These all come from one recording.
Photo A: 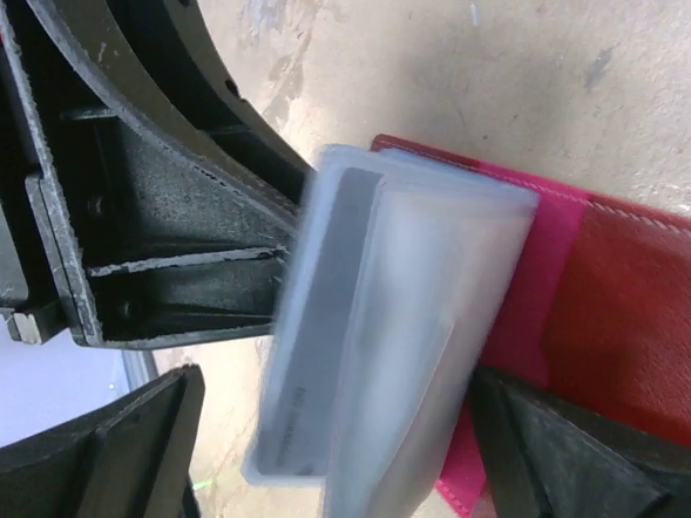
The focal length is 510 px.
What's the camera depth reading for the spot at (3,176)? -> I'd estimate 12.5 cm.
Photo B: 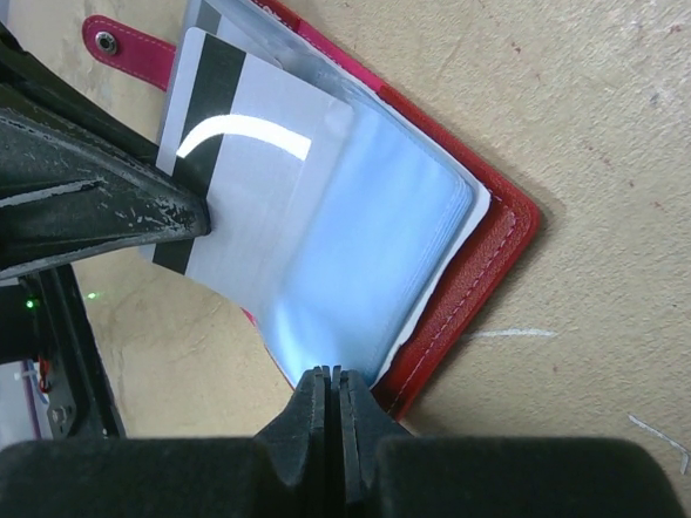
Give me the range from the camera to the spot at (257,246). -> Estimated at 16.8 cm.
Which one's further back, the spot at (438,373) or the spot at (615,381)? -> The spot at (438,373) is further away.
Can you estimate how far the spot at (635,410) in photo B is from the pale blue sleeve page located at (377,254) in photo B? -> roughly 6.7 cm
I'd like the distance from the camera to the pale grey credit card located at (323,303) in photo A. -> Approximately 10.9 cm.
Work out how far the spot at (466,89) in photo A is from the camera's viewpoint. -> It's 17.0 cm away.
